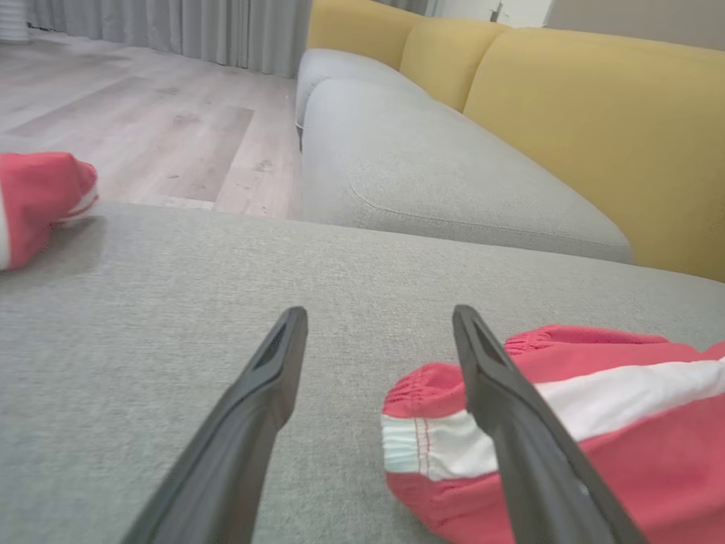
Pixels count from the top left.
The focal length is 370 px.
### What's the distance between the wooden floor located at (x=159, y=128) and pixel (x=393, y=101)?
1054 mm.

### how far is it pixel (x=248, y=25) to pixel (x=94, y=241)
3499 mm.

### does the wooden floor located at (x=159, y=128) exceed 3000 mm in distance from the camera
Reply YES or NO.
NO.

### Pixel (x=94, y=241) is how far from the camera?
258 mm.

